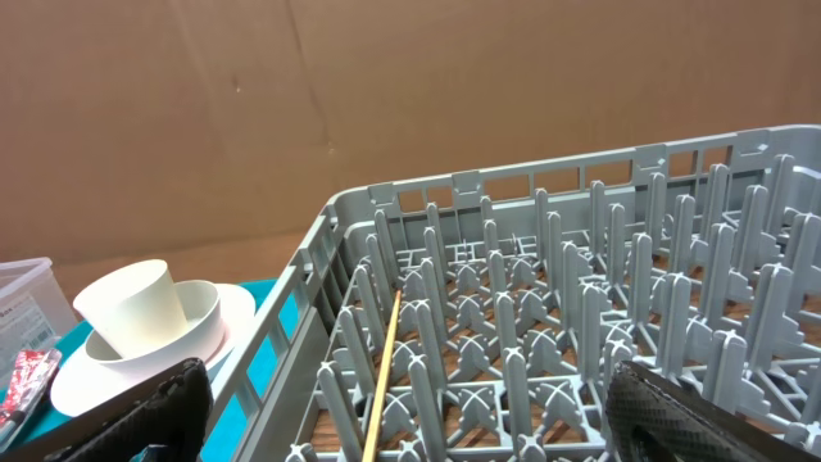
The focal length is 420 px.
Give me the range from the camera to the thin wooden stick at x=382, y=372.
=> Maybe 31.0 centimeters.
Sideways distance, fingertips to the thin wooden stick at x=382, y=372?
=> Estimate: 1.9 centimeters to the left.
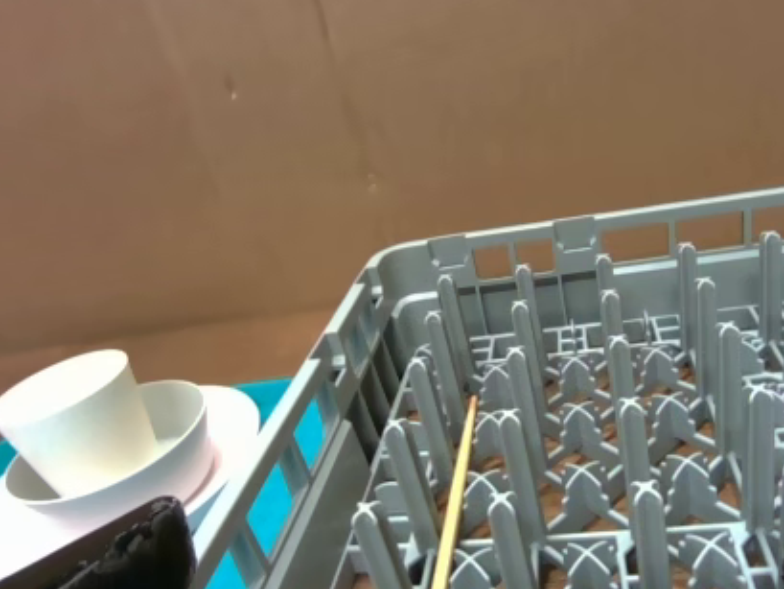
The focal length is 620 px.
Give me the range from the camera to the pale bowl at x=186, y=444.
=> Maybe 38.1 centimeters.
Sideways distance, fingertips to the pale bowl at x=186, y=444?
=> Estimate: 18.5 centimeters to the left.
